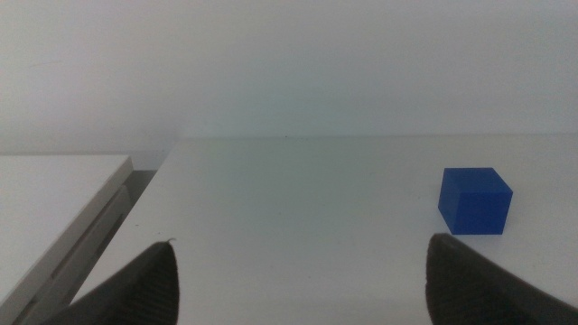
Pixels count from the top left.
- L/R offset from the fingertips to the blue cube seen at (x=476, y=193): 17.4 centimeters to the right
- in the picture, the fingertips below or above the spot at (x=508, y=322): above
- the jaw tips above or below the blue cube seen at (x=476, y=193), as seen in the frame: below
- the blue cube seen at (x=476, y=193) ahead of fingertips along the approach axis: 25.3 centimeters
